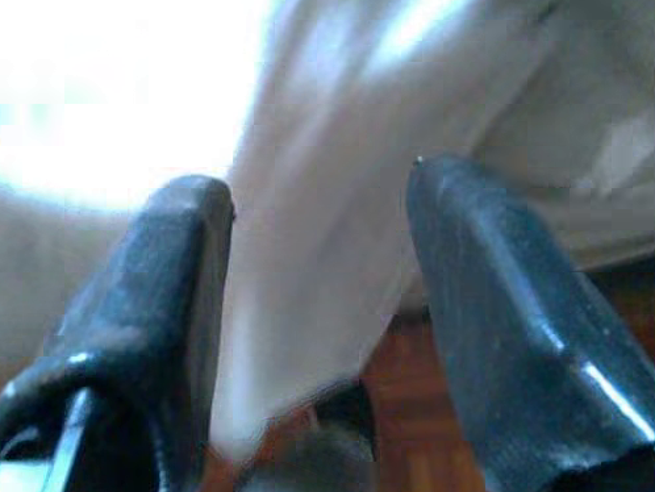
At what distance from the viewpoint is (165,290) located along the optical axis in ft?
0.196

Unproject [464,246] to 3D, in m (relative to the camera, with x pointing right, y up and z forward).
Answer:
(0.018, 0.000, 0.072)

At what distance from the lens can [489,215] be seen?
0.069 metres

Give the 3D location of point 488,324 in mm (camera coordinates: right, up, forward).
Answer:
(20, -10, 66)

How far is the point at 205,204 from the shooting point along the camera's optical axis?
7.6cm

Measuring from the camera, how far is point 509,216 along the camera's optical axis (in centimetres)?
6.8

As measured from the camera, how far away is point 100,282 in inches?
2.40

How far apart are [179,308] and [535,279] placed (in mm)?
40

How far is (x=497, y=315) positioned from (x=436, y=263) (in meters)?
0.021

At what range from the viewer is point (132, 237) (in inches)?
2.64

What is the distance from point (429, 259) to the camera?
0.087 metres

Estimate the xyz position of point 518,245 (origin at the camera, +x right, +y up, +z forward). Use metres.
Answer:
(0.023, 0.000, 0.064)

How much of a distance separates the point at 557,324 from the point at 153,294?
4.4 cm

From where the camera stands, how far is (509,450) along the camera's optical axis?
0.210 feet

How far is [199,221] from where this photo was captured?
0.071 metres
